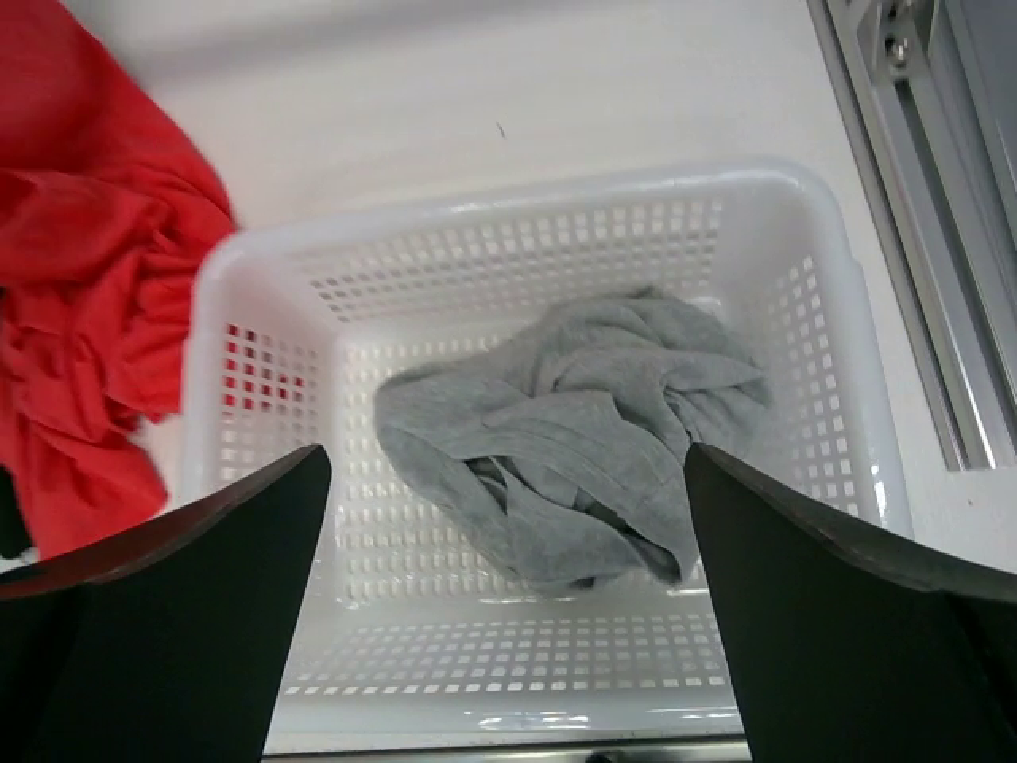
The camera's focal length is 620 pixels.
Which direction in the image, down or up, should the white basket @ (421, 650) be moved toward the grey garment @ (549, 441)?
up
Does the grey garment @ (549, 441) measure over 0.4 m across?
no
